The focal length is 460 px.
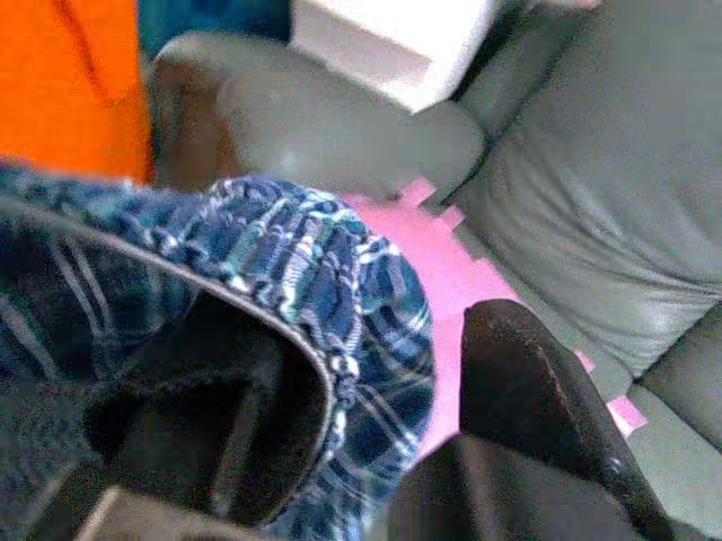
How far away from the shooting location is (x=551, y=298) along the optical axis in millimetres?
594

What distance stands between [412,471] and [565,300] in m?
0.59

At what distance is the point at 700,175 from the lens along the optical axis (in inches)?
21.28

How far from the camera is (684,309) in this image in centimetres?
57.2

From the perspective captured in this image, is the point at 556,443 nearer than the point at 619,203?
Yes

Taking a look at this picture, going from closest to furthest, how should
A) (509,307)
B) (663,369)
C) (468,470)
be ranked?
(468,470), (509,307), (663,369)

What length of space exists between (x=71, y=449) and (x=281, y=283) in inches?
3.35

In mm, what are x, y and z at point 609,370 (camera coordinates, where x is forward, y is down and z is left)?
(545, 129, -300)

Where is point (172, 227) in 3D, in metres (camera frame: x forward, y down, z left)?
(0.072, -0.006, 0.030)

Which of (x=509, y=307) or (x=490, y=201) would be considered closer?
(x=509, y=307)

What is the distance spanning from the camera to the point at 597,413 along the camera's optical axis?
73 mm

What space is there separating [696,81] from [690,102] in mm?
22

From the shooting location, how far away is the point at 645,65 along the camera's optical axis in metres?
0.56

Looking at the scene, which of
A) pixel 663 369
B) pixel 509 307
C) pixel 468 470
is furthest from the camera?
pixel 663 369

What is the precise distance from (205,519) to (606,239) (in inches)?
26.90

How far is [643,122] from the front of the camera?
0.57 metres

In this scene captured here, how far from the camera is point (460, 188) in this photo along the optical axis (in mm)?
765

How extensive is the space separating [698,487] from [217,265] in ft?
1.82

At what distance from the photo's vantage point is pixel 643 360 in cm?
54.7

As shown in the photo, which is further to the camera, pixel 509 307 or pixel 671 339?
pixel 671 339

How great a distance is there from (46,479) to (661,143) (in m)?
0.67

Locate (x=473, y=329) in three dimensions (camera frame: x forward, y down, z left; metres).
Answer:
(0.103, 0.015, -0.025)

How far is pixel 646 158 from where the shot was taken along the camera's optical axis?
57.5 cm
